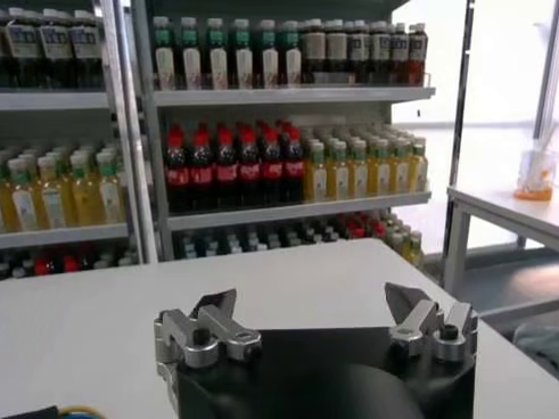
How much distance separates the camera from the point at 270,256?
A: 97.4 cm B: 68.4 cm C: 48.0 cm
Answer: B
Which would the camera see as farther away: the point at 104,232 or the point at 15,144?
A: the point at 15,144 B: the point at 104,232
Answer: A
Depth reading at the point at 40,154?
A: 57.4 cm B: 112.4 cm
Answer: B
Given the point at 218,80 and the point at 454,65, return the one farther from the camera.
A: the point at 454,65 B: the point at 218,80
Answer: A
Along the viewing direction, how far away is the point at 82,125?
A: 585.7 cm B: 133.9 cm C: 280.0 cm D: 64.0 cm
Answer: B
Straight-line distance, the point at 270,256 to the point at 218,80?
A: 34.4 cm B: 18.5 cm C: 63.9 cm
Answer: C
